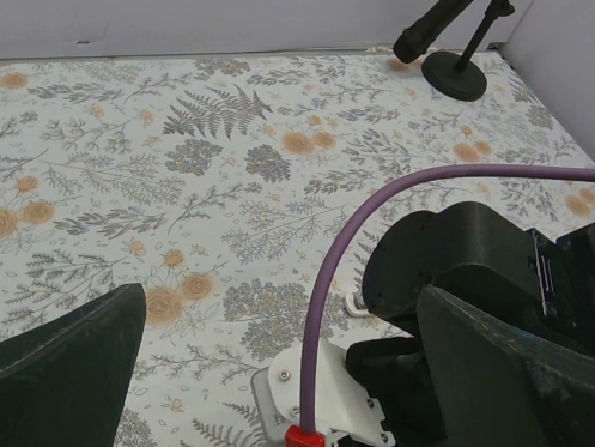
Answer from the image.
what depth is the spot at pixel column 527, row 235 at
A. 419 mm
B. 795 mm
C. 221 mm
C
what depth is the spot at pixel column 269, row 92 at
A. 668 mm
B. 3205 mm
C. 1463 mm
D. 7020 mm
A
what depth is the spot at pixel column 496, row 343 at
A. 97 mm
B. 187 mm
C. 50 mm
A
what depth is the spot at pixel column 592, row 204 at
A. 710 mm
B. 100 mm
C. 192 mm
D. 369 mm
A
